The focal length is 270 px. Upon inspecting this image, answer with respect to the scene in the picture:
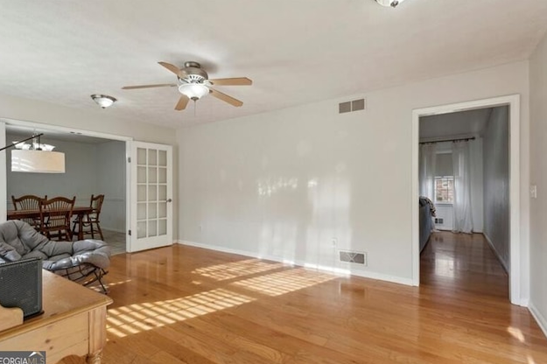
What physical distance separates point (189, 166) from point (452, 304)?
191 inches

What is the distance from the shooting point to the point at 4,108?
3.58 meters

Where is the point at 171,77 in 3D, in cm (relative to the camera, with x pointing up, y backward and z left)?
(119, -306, 117)

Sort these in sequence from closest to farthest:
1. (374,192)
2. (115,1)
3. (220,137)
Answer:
1. (115,1)
2. (374,192)
3. (220,137)

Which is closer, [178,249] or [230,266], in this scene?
[230,266]

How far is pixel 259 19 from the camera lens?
2038 mm

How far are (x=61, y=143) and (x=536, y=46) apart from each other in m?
9.27

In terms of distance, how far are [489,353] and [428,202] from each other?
4.79m

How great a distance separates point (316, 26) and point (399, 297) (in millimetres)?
2810

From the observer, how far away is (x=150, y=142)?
5.32m

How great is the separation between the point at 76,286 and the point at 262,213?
3.39m

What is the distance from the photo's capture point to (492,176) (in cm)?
549

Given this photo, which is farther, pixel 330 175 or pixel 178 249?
pixel 178 249

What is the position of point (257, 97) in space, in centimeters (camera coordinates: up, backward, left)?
(119, -380, 22)

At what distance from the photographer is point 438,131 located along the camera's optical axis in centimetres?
694

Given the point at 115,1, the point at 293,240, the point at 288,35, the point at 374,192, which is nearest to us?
the point at 115,1

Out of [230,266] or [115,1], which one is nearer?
[115,1]

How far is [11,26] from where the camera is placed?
6.85ft

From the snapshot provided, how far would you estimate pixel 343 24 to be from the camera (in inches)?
83.3

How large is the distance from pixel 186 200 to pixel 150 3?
14.0 ft

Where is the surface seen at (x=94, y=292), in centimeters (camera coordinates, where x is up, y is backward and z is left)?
(-52, -124, 83)

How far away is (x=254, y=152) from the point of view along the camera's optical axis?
471cm

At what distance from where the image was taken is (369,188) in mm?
3608
